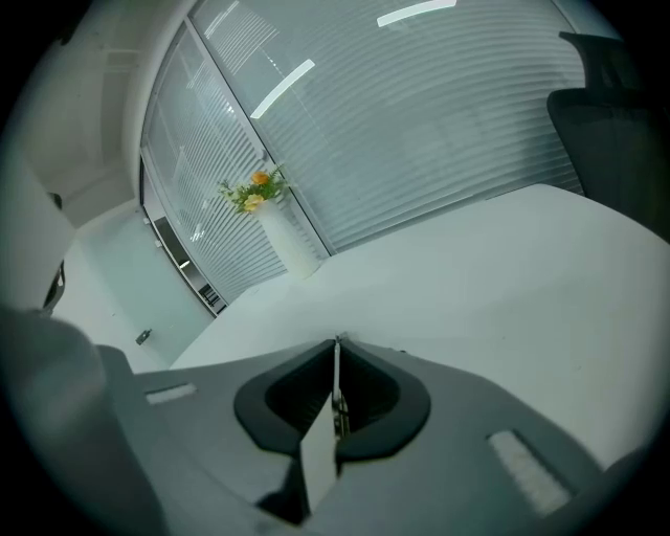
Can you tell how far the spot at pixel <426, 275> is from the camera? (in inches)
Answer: Roughly 8.6 inches.
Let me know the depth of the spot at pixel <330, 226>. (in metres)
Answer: Roughly 0.482 metres.
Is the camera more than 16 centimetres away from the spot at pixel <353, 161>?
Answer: Yes.
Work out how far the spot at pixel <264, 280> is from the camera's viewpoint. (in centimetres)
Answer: Roughly 74.2 centimetres.
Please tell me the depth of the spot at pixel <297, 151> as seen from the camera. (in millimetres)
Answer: Roughly 381 millimetres.
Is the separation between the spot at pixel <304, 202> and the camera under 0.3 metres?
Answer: No.
